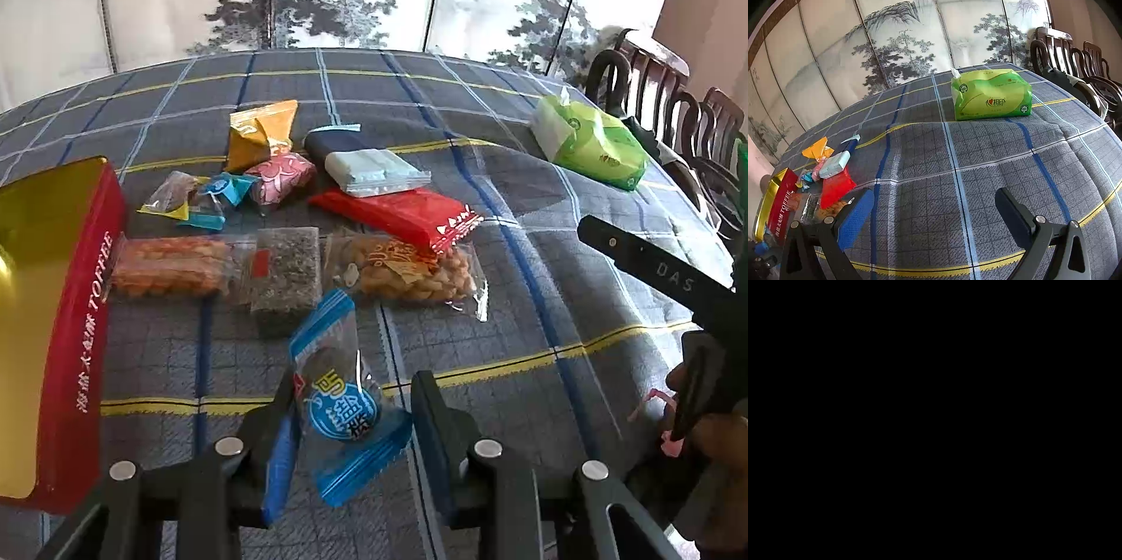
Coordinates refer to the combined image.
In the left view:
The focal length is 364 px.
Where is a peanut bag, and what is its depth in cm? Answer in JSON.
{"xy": [406, 268], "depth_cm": 20.8}
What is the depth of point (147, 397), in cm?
16.1
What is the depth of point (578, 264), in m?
0.251
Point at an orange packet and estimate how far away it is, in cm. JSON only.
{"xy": [261, 132], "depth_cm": 24.6}
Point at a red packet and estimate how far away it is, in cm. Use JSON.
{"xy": [400, 215], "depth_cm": 22.3}
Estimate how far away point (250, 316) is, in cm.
19.9
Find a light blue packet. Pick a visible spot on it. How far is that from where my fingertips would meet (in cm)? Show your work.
Where the fingertips would meet: at (356, 375), depth ≈ 13.1 cm
Light blue packet: at (374, 168), depth ≈ 24.6 cm
Forward = object depth - fingertip depth = 24.6 - 13.1 = 11.5 cm
Right of the fingertips ≈ 1.2 cm
Down from the fingertips ≈ -11.4 cm
Straight-line distance = √(forward² + right² + down²) = √(11.5² + 1.2² + (-11.4)²) = 16.2 cm
